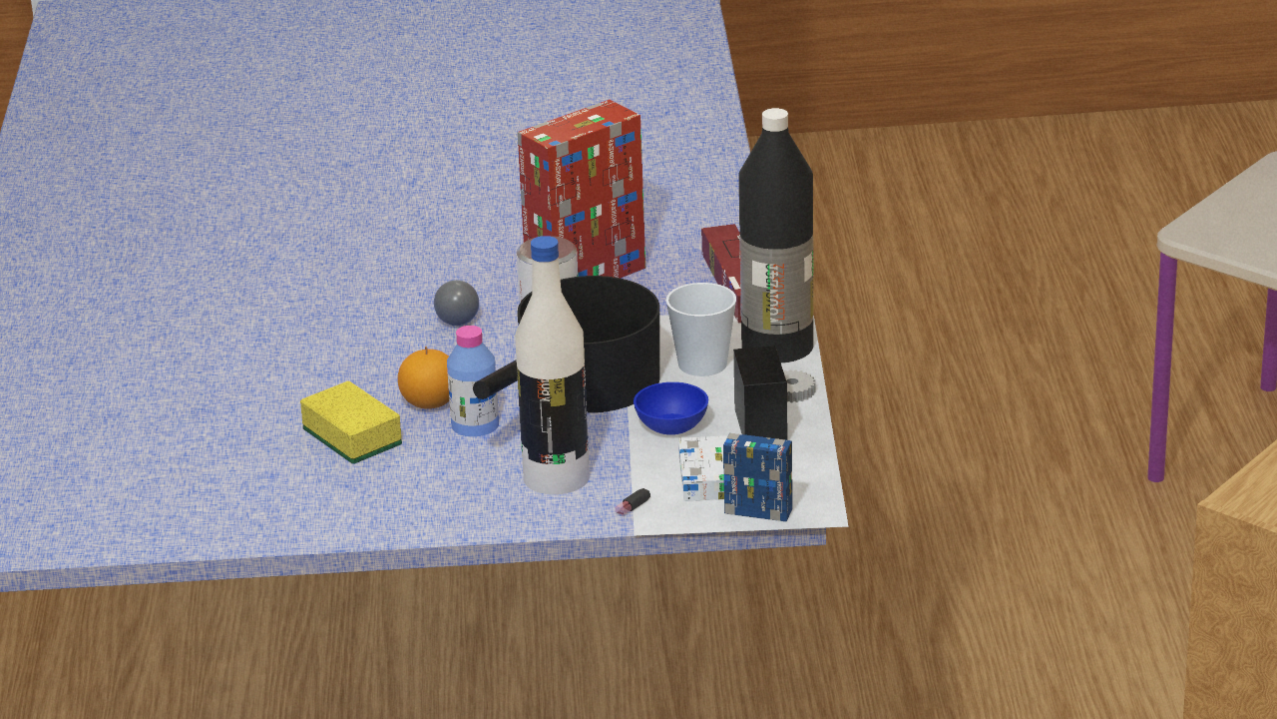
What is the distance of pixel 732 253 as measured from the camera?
12.846ft

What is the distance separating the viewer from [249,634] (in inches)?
193.87

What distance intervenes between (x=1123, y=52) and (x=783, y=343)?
2.92 meters

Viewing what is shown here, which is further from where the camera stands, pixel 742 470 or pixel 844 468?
pixel 844 468

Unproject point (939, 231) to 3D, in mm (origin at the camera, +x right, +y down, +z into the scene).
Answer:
(589, -251, 6067)

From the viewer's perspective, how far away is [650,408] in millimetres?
3636

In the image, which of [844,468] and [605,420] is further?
[844,468]

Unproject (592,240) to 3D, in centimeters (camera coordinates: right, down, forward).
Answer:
(-5.8, -15.0, 389.4)

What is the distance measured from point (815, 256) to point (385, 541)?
2.67 metres

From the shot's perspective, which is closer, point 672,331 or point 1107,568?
point 672,331

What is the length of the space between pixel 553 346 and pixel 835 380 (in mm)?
2206

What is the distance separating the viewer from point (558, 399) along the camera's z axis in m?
3.44

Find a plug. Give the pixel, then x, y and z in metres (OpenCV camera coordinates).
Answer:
(633, 501), at (-0.006, 0.159, 3.460)

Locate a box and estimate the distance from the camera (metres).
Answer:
(587, 187), 3.855 metres

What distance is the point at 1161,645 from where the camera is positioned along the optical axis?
189.71 inches

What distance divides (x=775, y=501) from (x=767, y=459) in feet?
0.18

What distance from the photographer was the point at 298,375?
12.325 feet

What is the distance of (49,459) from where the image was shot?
3.60 meters

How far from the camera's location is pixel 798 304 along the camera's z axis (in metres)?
3.71
